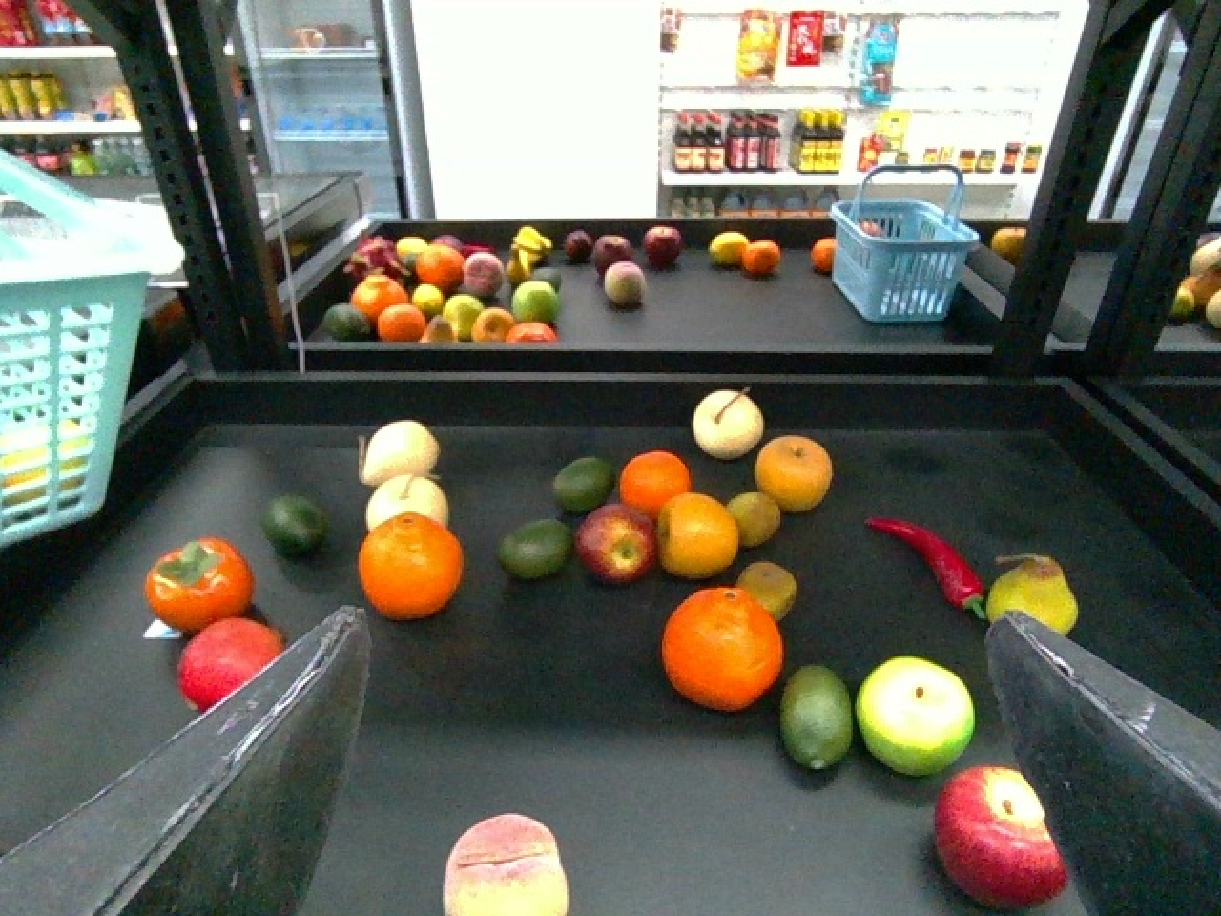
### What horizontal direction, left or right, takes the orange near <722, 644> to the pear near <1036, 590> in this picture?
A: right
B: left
A

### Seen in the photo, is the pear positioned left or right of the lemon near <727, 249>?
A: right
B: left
A

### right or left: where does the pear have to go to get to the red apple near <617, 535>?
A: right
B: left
B

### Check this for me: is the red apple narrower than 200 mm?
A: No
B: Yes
B

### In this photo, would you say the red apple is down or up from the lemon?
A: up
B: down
B

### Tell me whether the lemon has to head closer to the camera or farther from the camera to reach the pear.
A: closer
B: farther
A

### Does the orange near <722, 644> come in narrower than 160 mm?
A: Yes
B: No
A

